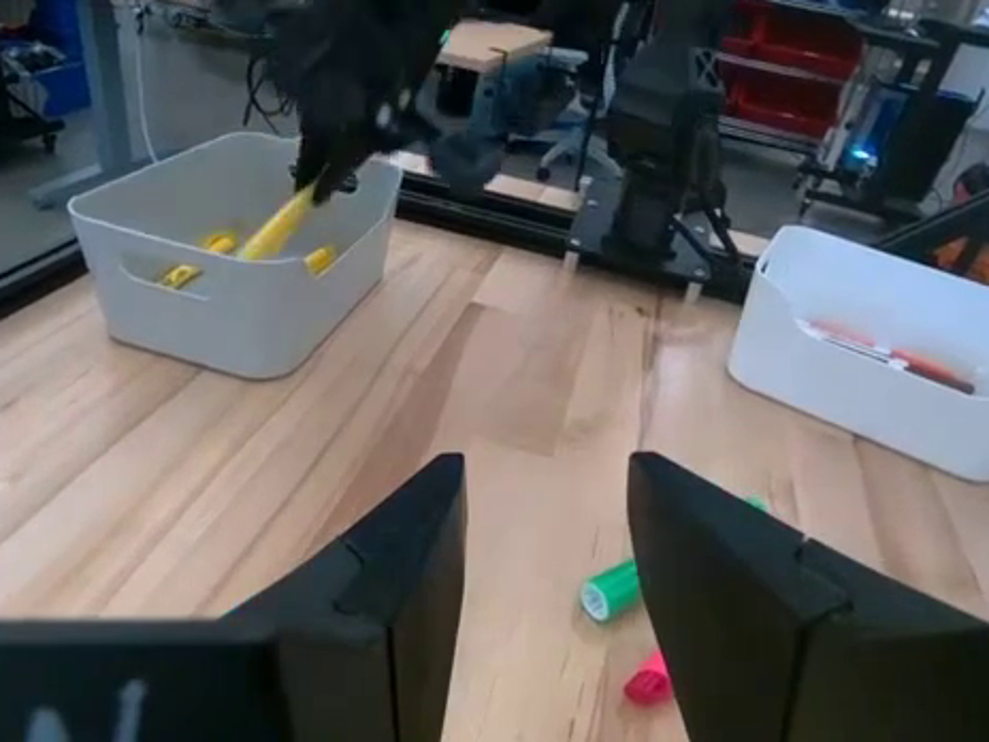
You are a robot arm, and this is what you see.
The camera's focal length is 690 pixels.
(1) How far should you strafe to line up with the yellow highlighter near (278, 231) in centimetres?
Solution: Left: 14.5 centimeters.
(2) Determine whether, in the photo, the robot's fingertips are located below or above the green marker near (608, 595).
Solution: Above.
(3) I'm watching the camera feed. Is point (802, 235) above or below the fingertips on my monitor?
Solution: Above.
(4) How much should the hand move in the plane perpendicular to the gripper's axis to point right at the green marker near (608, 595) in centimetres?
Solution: Right: 4.1 centimeters and down: 13.9 centimeters.
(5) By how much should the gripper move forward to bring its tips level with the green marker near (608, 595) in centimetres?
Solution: ~15.1 centimeters.
